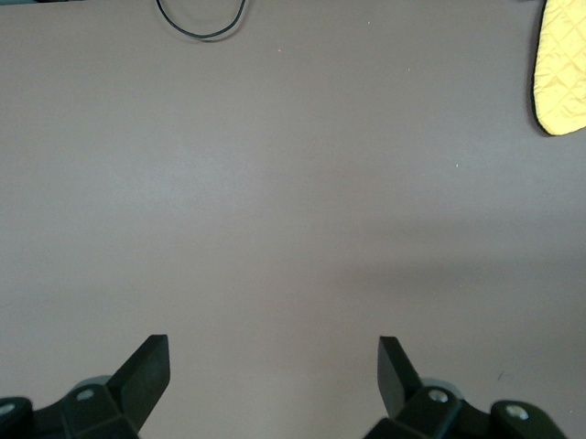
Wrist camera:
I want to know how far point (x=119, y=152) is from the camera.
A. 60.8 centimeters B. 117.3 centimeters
A. 60.8 centimeters
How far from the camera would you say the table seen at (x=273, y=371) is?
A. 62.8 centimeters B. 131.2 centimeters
A. 62.8 centimeters
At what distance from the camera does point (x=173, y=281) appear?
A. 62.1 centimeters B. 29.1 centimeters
A. 62.1 centimeters
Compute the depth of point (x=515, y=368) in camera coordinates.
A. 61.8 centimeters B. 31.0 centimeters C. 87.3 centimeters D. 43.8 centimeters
A. 61.8 centimeters
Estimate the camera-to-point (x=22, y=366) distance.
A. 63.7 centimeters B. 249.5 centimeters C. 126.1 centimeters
A. 63.7 centimeters
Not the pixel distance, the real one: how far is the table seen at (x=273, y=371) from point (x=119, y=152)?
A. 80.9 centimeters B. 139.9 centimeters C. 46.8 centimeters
C. 46.8 centimeters
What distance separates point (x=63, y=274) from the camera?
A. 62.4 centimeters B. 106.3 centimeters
A. 62.4 centimeters
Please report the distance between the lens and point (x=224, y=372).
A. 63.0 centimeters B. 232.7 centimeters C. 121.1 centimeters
A. 63.0 centimeters
